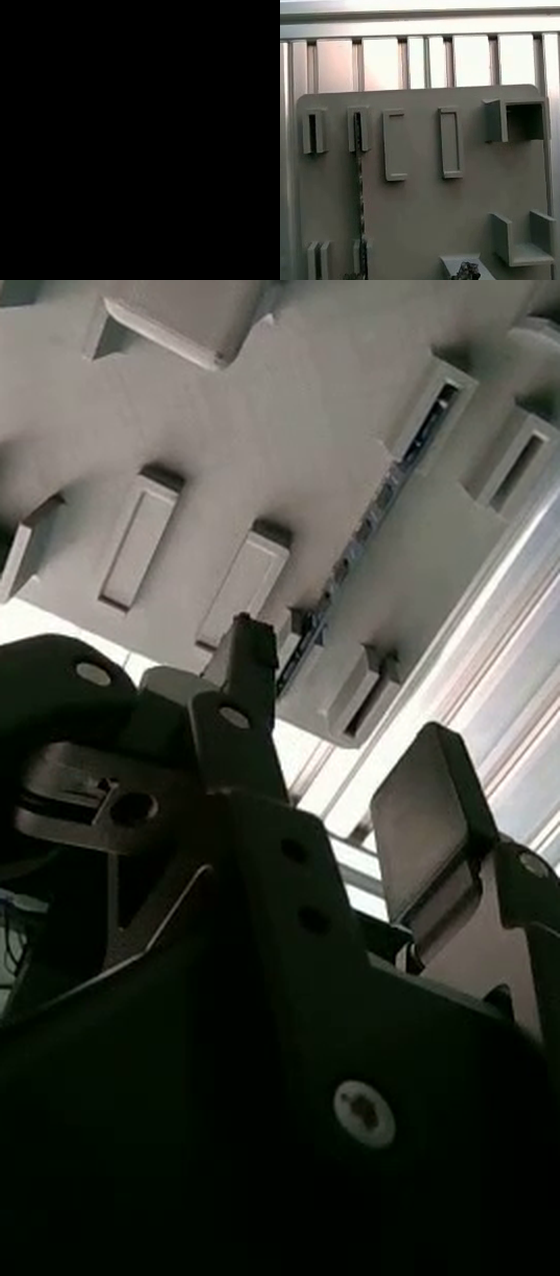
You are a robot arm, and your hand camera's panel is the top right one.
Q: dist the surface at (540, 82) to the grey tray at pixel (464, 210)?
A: 12.9 cm
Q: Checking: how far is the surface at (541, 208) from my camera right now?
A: 36.5 cm
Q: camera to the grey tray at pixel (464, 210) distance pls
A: 35.8 cm
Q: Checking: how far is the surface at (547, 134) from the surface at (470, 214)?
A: 9.3 cm
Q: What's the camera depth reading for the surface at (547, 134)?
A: 32.6 cm
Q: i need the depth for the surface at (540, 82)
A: 37.2 cm
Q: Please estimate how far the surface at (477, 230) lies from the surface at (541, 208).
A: 5.8 cm
